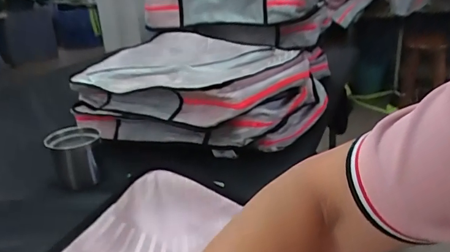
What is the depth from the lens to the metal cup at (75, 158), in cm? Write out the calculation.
Edges: (73, 126), (73, 190)
Physical size across the view ≈ 12.7 cm
Size in the image = 190 − 126 = 64 px
Focal length ≈ 410 px
Distance = focal length × physical size ÷ size in the image = 410 × 12.7 ÷ 64 = 81.4 cm
